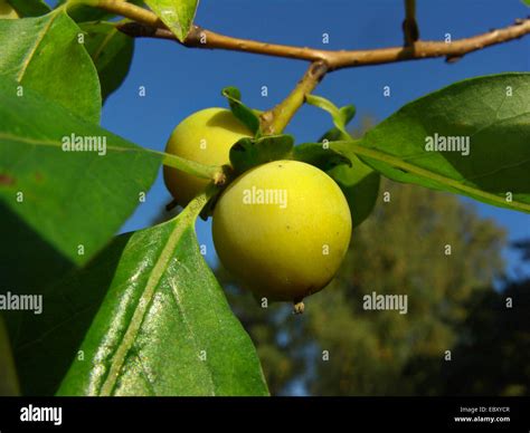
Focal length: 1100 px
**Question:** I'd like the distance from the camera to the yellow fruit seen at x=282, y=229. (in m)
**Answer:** 0.259 meters

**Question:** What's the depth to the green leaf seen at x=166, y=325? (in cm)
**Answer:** 25.0 centimeters

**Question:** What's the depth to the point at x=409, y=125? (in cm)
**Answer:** 27.3 centimeters

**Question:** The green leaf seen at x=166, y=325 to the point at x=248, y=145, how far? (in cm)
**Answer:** 5.1 centimeters

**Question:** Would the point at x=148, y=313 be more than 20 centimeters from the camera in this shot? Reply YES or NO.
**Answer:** YES

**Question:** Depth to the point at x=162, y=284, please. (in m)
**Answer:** 0.257 meters

